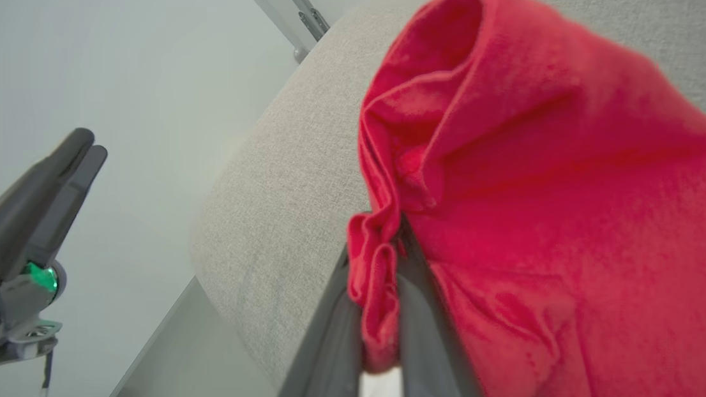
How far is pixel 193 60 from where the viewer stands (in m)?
0.790

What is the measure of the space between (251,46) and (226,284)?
0.750 m

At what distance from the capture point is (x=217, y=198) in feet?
1.313

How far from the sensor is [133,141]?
2.547 feet

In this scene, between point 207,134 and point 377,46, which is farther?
point 207,134

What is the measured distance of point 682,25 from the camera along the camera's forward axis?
154 mm

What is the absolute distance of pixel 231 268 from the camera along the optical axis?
0.308 meters

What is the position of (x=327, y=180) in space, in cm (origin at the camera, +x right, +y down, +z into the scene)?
(-2.1, -1.5, 27.1)

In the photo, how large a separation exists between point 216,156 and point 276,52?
338mm

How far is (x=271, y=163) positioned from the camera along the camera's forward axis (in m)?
0.354

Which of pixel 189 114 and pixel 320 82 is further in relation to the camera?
pixel 189 114

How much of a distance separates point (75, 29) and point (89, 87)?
4.65 inches

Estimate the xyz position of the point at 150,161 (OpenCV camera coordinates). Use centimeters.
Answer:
(-50.6, -9.4, 81.4)

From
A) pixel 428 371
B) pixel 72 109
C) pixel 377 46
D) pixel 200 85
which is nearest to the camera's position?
pixel 428 371

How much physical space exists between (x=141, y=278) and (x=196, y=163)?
0.316m

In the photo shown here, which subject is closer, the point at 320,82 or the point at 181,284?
the point at 320,82

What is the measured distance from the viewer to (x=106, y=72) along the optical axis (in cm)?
70.4

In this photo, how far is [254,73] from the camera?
0.879 m

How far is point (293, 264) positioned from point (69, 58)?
2.316 feet

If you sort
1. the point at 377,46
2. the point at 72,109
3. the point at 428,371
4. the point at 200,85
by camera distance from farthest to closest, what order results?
1. the point at 200,85
2. the point at 72,109
3. the point at 377,46
4. the point at 428,371

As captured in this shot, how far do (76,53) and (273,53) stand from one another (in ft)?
1.424

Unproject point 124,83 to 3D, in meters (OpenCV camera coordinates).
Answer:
(-0.517, -0.261, 0.729)

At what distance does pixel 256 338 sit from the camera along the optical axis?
0.249 m
